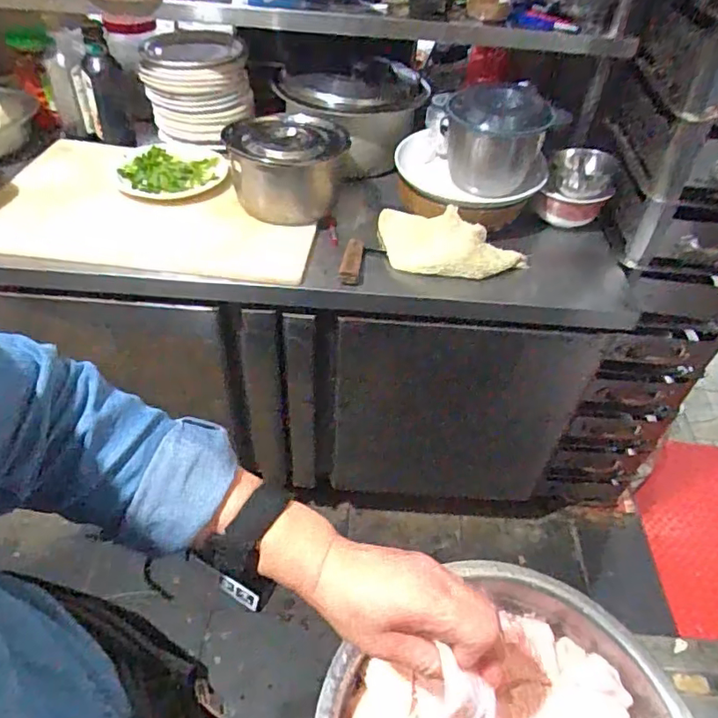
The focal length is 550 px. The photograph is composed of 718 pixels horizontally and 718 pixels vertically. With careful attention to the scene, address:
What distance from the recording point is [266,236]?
1011mm

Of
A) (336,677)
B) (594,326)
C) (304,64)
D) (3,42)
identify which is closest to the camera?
(336,677)

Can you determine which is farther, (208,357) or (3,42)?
(3,42)

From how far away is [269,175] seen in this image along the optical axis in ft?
3.07

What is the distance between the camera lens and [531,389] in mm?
1056

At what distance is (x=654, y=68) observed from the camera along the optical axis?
3.367 feet

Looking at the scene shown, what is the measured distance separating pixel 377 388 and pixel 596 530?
2.725 feet

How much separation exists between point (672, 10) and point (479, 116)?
1.288 feet

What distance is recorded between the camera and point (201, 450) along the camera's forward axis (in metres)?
0.36

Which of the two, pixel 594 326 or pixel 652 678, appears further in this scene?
pixel 594 326

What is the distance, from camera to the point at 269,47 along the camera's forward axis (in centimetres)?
128.1

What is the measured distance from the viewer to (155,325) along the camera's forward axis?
0.95 m

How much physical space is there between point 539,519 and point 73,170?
138.8 centimetres

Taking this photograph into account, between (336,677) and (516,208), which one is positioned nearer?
(336,677)

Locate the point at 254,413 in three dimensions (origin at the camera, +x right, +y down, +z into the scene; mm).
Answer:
(-208, 110, 1093)

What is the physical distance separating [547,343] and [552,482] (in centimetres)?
62.3

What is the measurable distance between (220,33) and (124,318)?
27.82 inches

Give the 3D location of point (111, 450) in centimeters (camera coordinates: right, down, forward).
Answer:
(-15.3, 5.6, 33.8)

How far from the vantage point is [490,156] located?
968mm

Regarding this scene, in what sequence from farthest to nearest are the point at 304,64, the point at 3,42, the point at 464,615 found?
the point at 304,64 → the point at 3,42 → the point at 464,615

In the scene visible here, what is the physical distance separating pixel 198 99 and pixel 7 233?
45.6 cm

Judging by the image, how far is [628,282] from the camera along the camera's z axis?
1.05 metres

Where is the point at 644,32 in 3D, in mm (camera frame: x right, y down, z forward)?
(524, -600, 1003)
